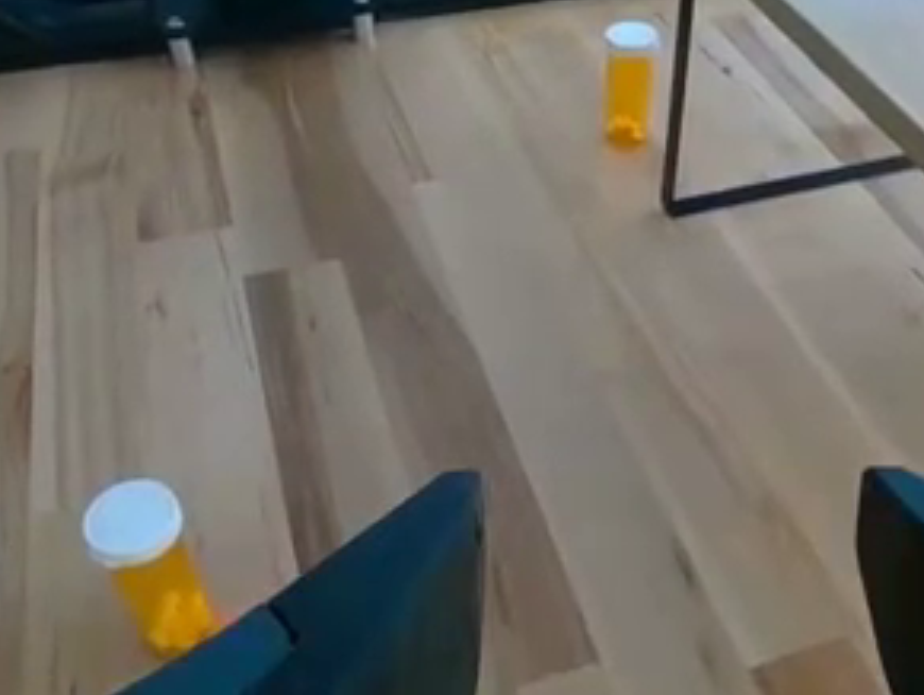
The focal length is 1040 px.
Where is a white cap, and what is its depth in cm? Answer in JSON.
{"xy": [135, 511], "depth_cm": 29.7}
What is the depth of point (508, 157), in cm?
54.0
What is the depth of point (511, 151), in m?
0.545
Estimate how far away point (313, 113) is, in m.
0.562
